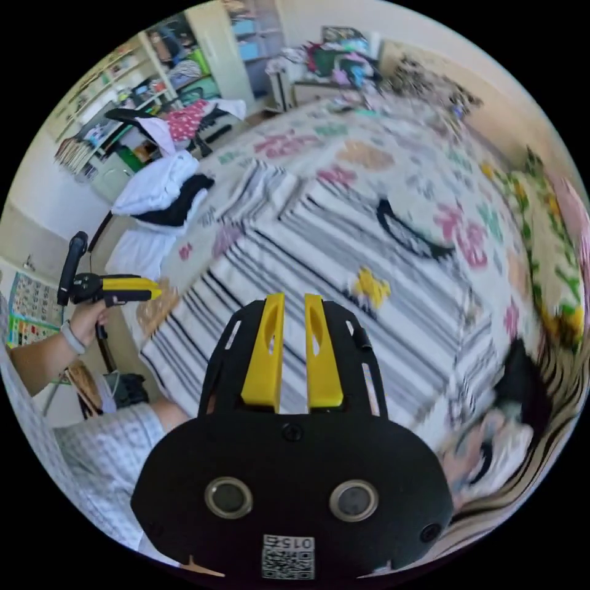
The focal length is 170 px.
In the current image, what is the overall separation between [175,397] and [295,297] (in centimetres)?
31.9

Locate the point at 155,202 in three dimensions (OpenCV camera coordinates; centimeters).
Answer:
(-30.2, -20.6, 25.9)

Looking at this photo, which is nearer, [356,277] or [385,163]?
[356,277]

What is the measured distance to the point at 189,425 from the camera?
0.140ft

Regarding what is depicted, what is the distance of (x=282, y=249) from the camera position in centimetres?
31.2

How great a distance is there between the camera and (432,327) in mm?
247

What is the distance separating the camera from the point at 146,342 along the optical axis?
30.4 centimetres

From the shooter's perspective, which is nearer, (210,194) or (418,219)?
(418,219)

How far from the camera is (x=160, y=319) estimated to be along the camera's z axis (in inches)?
12.34

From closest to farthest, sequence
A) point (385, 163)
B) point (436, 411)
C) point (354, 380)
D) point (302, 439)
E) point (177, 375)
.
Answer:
point (302, 439), point (354, 380), point (436, 411), point (177, 375), point (385, 163)

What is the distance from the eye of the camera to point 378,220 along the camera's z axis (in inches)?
11.99

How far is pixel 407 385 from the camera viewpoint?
0.233 m

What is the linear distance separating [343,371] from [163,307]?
16.06 inches

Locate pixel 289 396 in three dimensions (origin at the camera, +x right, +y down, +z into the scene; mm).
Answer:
(-13, 154, 252)

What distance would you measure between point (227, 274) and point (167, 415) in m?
0.336

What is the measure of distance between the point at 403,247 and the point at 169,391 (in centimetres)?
54.8

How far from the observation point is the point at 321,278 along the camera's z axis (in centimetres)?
28.9

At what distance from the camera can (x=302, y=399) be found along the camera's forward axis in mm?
249

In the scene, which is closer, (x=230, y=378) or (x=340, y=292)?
(x=230, y=378)

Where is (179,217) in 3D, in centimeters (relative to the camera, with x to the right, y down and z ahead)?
(-28.5, -19.7, 33.4)

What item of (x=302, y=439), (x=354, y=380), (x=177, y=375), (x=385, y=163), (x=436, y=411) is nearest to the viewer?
(x=302, y=439)

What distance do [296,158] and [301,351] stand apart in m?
0.481

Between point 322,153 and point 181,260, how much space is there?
18.28 inches
